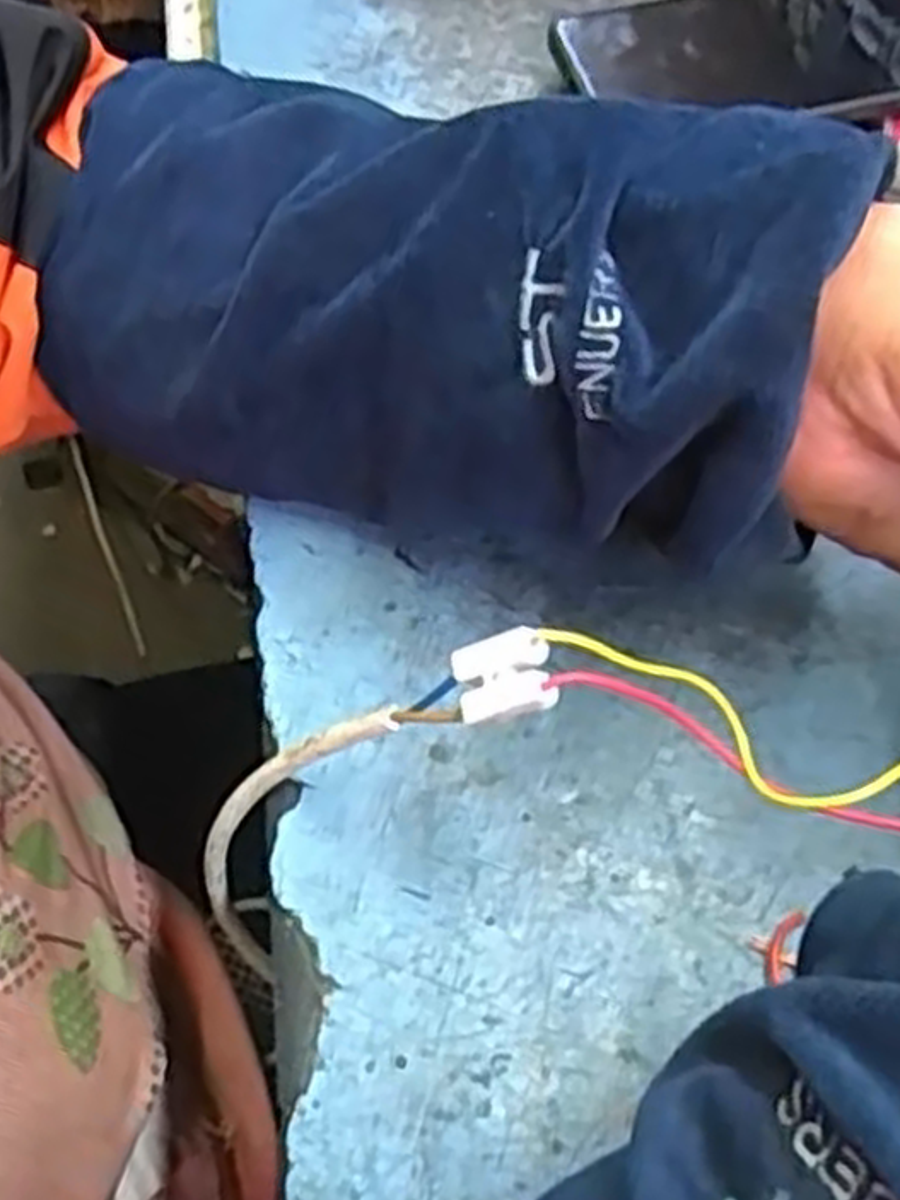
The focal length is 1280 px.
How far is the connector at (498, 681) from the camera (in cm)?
29.6
